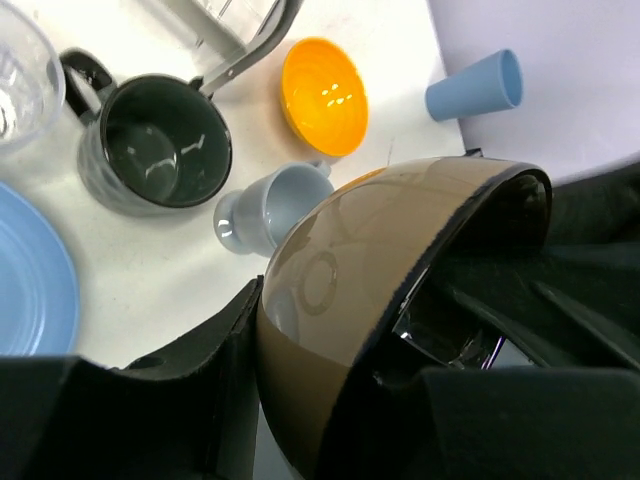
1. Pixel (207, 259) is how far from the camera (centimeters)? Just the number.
37.1
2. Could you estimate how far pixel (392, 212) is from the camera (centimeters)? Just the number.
8.4
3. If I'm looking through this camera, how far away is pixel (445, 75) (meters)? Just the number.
0.698
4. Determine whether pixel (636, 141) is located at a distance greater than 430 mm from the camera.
Yep
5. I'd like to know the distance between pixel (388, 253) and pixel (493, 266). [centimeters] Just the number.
7.8
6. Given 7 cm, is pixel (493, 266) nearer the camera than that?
Nope
